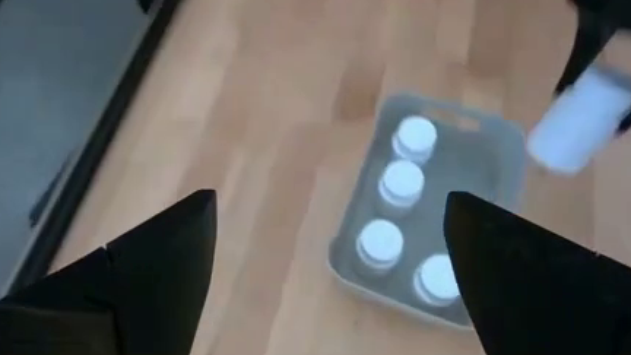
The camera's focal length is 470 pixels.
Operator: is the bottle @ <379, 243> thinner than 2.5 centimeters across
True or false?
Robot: false
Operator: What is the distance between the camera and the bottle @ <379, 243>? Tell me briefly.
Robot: The camera sees the bottle @ <379, 243> at a depth of 41.2 centimeters.
